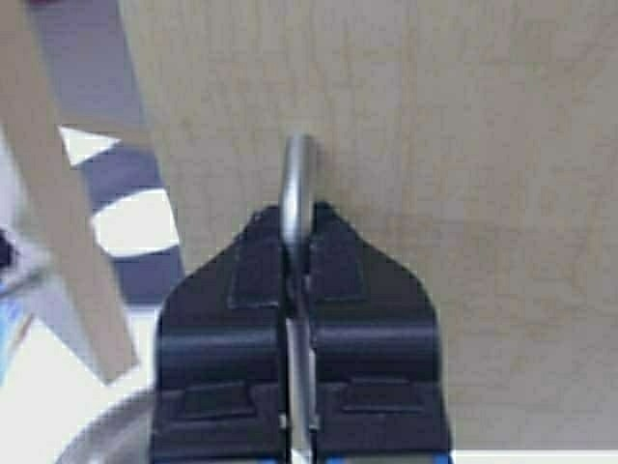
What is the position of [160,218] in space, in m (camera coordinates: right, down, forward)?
(-0.240, 0.003, 0.816)

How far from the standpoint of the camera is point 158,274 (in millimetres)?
673

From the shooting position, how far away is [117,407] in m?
0.55

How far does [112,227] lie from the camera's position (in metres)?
0.81

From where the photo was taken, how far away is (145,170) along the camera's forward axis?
811 mm

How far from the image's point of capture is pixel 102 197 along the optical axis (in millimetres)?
827

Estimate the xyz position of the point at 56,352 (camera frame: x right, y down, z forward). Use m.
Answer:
(-0.306, 0.145, 0.657)

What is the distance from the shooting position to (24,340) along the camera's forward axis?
67.1cm

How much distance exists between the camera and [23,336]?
675 mm

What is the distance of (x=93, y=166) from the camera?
79.8 centimetres

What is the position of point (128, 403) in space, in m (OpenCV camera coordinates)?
(-0.191, 0.167, 0.549)

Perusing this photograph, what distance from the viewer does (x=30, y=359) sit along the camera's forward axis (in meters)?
0.65
